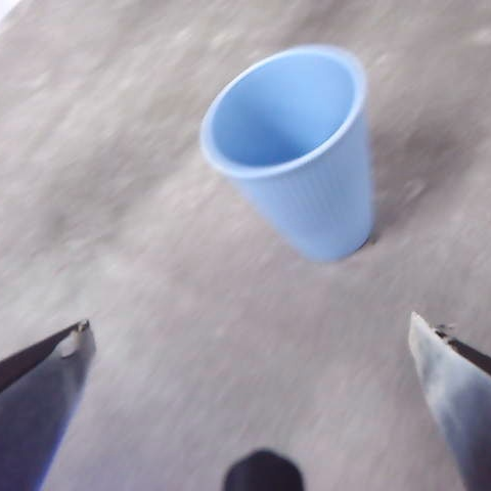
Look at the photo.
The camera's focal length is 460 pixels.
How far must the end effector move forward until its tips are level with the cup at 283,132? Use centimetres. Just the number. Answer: 17.3
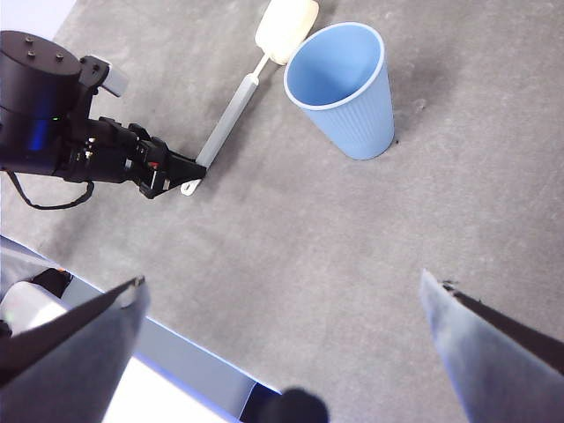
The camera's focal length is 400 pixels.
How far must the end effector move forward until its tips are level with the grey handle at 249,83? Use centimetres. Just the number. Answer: 39.5
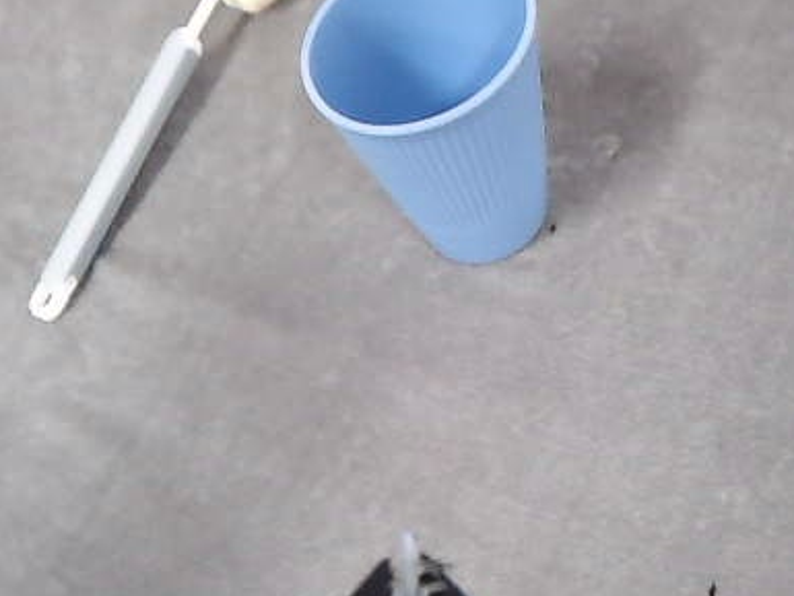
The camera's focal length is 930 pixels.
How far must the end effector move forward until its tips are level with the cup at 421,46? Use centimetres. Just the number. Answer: 27.7
